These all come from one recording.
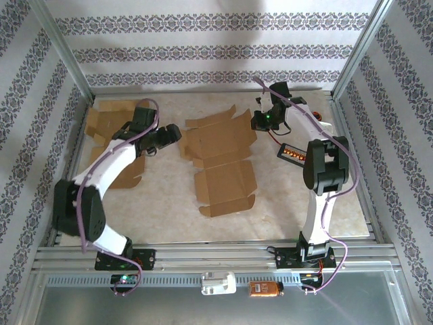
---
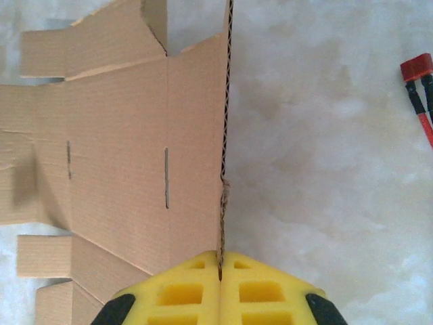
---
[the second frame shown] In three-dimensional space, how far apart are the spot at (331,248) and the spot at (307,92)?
My estimate is 10.3 centimetres.
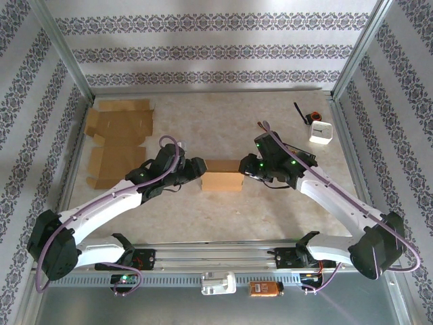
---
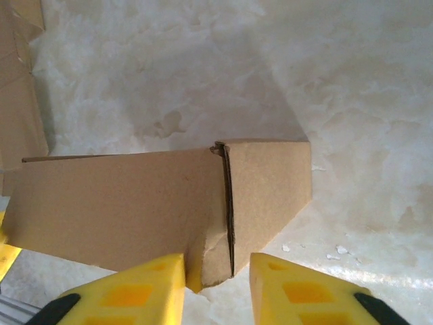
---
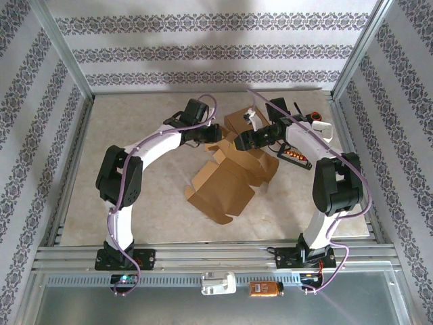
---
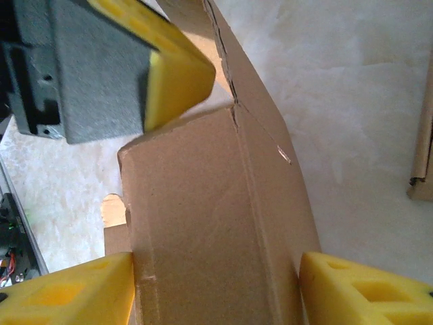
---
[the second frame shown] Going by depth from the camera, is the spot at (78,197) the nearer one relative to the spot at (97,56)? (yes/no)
No.
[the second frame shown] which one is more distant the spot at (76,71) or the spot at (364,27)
I think the spot at (76,71).
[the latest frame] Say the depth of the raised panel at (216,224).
Around 7.8 centimetres.
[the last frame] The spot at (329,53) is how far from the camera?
Somewhere near 21.6 centimetres.
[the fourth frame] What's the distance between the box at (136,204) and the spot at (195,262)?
Just about 4.1 centimetres.
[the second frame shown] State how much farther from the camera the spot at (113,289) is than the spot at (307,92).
5.2 centimetres behind.
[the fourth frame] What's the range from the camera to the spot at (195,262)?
Looks like 9.7 centimetres.
